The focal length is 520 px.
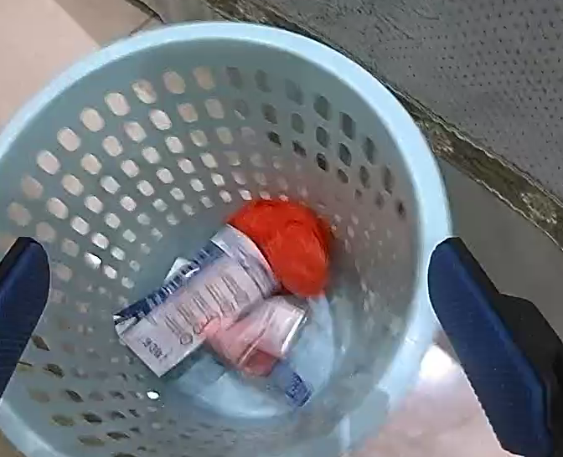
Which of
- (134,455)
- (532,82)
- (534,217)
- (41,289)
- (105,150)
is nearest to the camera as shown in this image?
(41,289)

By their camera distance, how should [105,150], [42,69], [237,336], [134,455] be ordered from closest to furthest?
[134,455], [105,150], [237,336], [42,69]

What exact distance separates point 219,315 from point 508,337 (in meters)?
0.328

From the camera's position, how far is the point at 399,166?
0.259 meters

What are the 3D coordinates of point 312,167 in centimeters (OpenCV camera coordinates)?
(2.3, -4.4, 37.4)

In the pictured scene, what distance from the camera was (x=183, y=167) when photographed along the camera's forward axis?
0.413m

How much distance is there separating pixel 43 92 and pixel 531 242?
334mm

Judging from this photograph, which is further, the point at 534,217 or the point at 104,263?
the point at 104,263

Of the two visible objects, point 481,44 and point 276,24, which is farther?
point 276,24

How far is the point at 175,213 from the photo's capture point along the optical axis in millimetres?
455

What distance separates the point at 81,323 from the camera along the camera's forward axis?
368 mm

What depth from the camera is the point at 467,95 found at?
0.257m

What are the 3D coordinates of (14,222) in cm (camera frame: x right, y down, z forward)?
(-17.1, 0.3, 30.3)

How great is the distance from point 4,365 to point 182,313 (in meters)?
0.304

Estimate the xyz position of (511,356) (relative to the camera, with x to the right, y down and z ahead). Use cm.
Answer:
(3.9, 2.4, 8.2)

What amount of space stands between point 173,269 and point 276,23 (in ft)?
0.807

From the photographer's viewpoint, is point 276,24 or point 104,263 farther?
point 104,263

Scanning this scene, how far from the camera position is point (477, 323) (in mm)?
96

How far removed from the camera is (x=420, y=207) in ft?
0.782

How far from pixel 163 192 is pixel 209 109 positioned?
0.327 ft

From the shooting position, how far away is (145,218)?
1.416ft

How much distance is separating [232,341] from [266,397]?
0.240ft

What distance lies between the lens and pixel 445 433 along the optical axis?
42.4 cm
